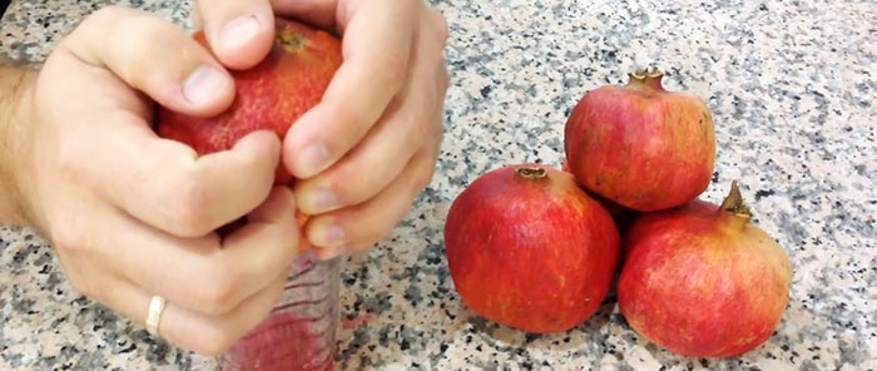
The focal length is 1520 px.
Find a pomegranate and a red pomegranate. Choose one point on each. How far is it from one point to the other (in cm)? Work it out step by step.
Pomegranate: at (263, 98), depth ≈ 63.1 cm
Red pomegranate: at (703, 278), depth ≈ 72.8 cm
Gap across the image ≈ 21.6 cm
Depth gap = 72.8 − 63.1 = 9.7 cm
Total distance = √(gap across the image² + depth gap²) = √(21.6² + 9.7²) = 23.7 cm
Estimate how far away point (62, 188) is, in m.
0.632
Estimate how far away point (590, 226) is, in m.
0.740
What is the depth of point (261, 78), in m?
0.634
